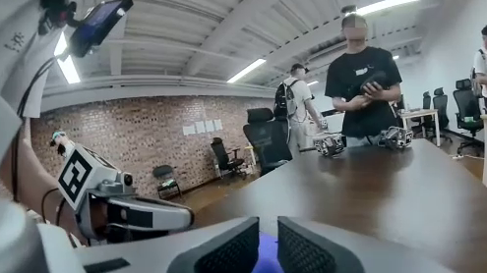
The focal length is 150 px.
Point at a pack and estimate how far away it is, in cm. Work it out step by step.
Location: (285, 106)
Opposite edges: (284, 117), (286, 84)
Span in the image = √((286 − 284)² + (117 − 84)²) = 33 px
Actual span ≈ 42.1 cm
Distance = focal length × actual span / span in the image = 150 × 42.1 / 33 = 191.4 cm
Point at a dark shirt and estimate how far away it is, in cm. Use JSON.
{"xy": [351, 70], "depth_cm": 81.4}
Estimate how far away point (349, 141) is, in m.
0.94
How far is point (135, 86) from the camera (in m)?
2.56
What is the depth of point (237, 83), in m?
4.35
